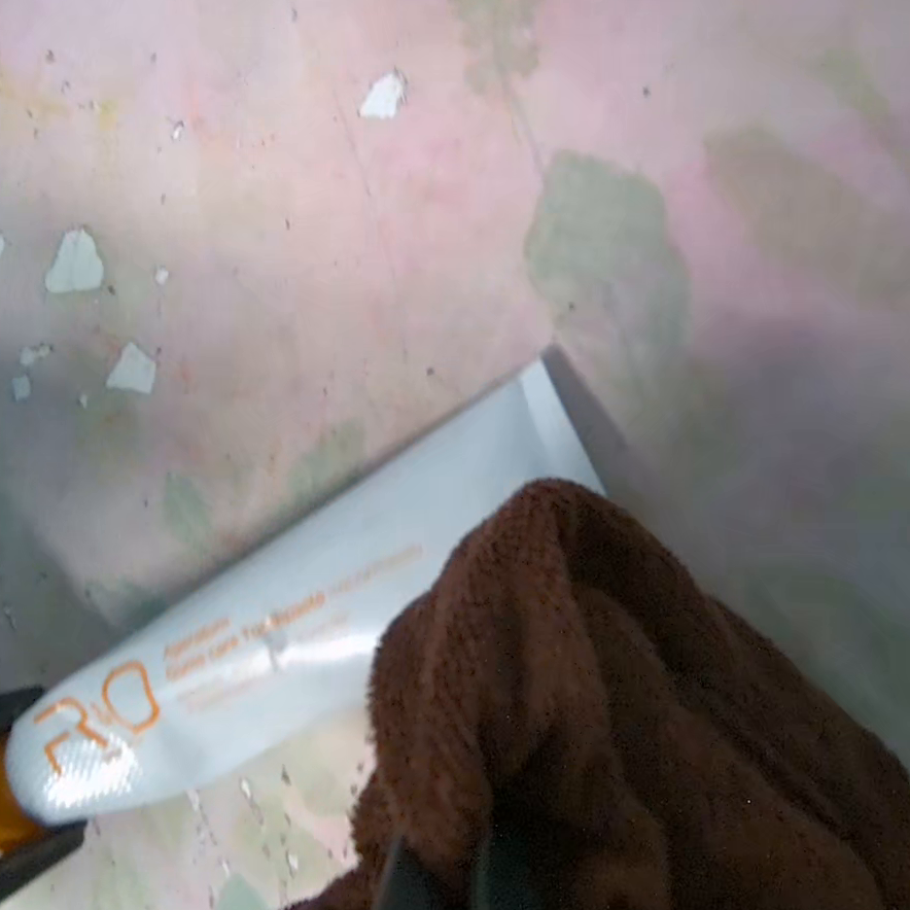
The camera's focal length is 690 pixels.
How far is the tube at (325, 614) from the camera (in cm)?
16.0
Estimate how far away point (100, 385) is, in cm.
19.6
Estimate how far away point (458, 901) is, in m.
0.072
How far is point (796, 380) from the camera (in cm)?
13.5
